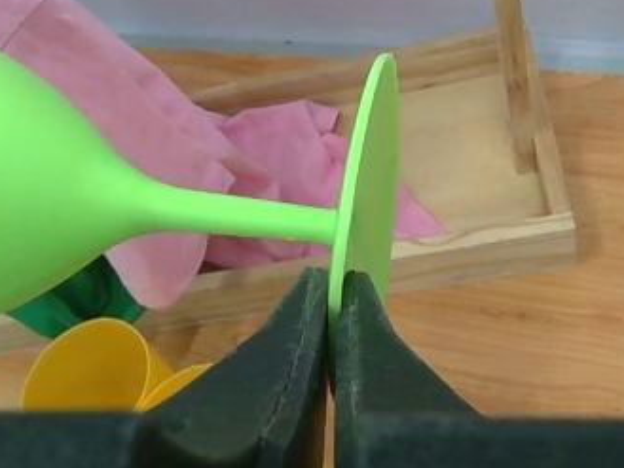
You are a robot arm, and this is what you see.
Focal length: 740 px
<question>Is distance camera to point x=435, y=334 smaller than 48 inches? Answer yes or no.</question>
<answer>yes</answer>
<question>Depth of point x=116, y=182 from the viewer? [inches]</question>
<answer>6.5 inches</answer>
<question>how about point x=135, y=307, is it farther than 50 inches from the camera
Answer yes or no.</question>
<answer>no</answer>
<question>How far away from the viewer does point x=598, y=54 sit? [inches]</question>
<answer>27.0 inches</answer>
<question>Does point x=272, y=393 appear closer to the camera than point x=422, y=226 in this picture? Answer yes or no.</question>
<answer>yes</answer>
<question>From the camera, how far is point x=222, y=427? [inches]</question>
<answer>3.0 inches</answer>
